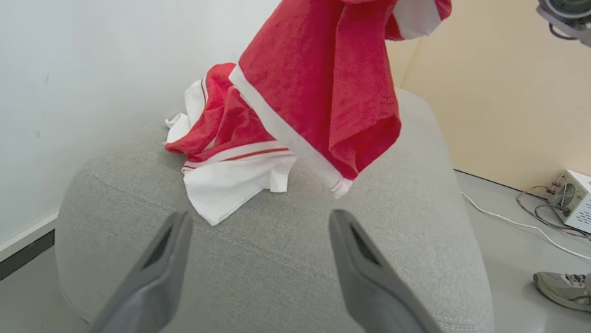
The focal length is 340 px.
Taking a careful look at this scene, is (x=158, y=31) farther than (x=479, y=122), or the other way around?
(x=479, y=122)

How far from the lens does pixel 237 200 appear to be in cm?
38.6

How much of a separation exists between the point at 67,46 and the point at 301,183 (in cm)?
48.6

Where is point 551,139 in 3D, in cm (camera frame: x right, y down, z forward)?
(103.4, -10.8, 149.7)

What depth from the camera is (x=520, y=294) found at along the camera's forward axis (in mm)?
965

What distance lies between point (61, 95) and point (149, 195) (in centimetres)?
36.5

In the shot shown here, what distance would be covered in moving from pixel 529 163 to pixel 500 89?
35.9cm

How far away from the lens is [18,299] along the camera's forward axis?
1.753ft

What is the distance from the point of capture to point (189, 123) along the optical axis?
468 millimetres

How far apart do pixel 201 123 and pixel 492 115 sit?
4.677 ft

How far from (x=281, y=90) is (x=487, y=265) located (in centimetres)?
99.7

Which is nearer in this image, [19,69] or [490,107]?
[19,69]

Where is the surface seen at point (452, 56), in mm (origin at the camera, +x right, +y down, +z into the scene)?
(613, -429, 1449)

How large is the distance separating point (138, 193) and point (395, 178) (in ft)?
1.156

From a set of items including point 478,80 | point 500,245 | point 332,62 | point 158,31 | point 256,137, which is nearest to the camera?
point 332,62

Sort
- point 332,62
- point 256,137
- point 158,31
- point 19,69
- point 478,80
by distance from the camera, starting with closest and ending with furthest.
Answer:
point 332,62 → point 256,137 → point 19,69 → point 158,31 → point 478,80

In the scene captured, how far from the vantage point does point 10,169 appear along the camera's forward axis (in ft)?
1.703

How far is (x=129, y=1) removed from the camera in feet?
2.206

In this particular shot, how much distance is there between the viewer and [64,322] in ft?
1.726

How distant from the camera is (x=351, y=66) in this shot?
29.5 cm

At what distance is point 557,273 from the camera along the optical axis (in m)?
1.107

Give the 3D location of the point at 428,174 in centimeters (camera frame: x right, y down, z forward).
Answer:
(21.0, 1.4, 57.1)

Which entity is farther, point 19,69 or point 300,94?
point 19,69
